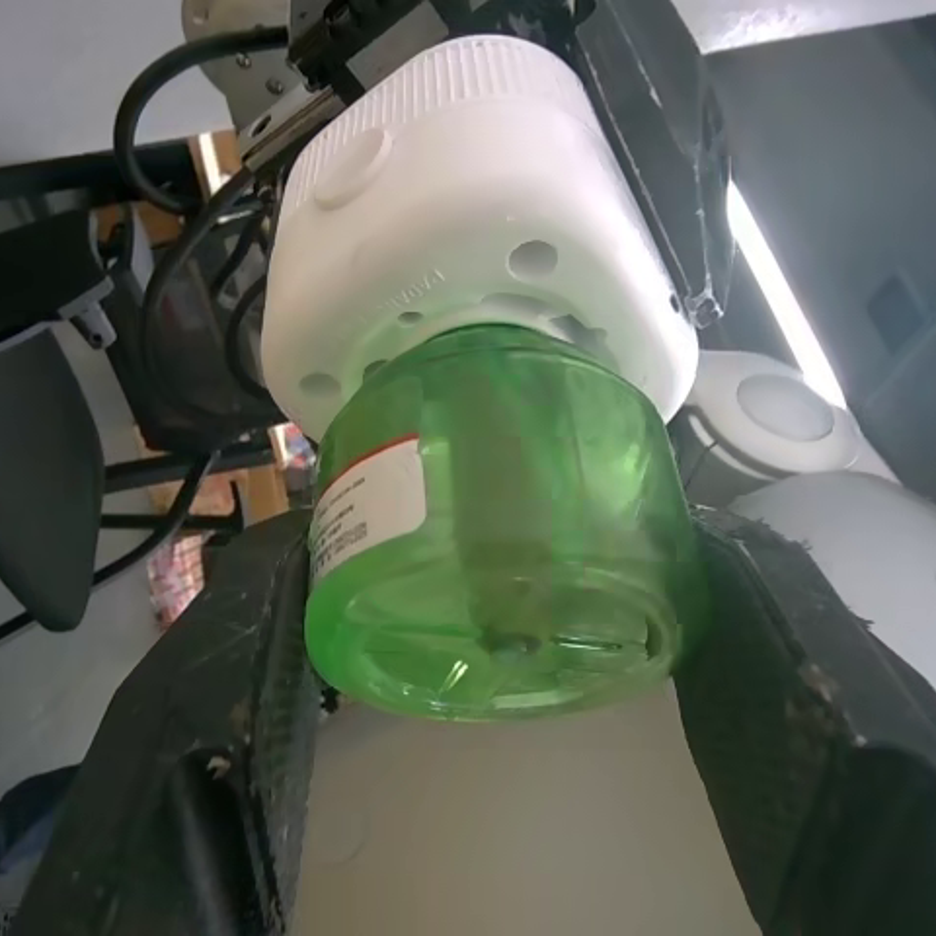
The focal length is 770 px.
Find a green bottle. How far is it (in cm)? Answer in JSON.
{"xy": [488, 527], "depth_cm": 6.8}
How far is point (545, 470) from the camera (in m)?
0.071
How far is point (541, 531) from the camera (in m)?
0.067
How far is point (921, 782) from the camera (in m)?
0.056
